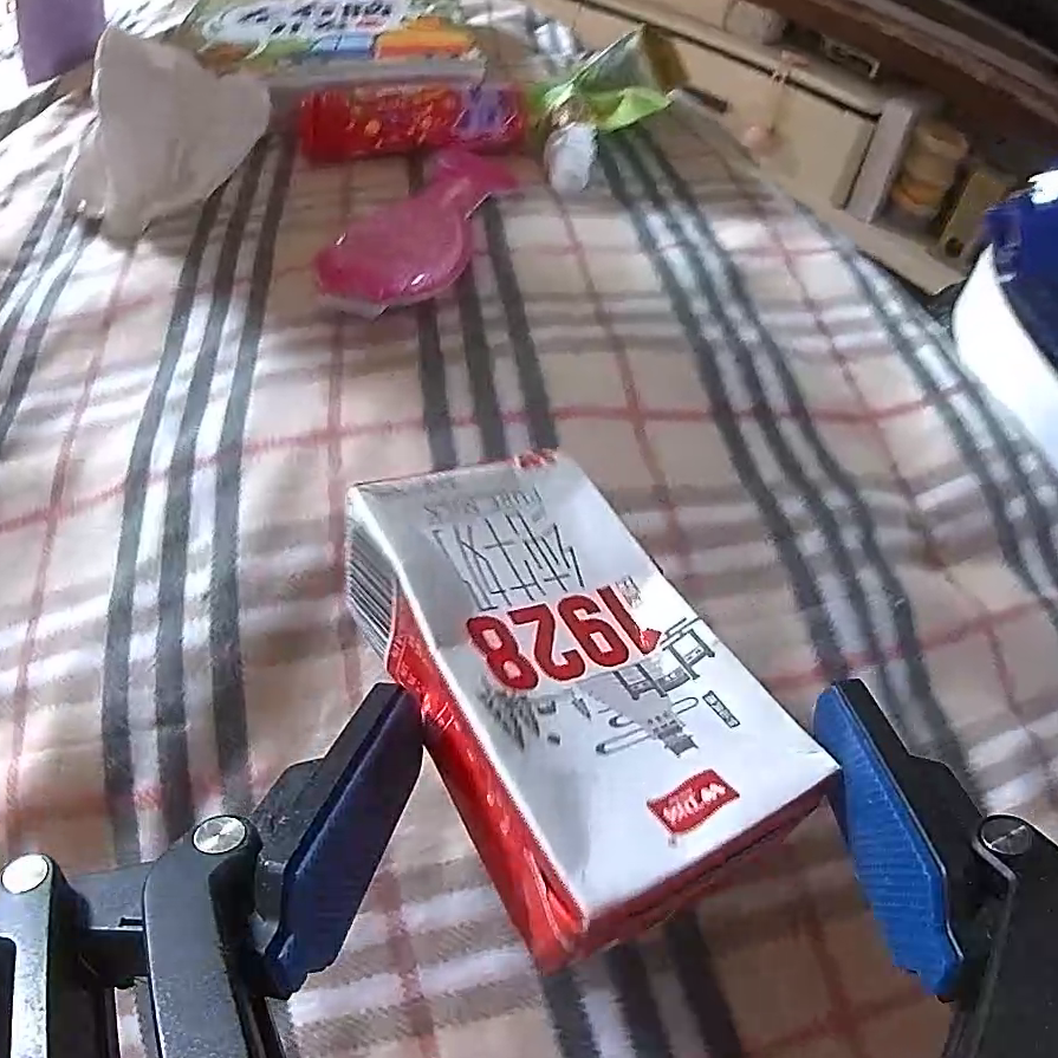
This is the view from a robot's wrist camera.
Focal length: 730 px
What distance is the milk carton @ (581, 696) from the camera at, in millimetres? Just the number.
101

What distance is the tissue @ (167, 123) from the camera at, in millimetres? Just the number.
192

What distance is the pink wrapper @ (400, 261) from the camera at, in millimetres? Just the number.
201

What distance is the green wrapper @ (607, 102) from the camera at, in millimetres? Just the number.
266

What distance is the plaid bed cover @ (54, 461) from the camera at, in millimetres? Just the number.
149

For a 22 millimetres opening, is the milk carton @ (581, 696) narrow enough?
no

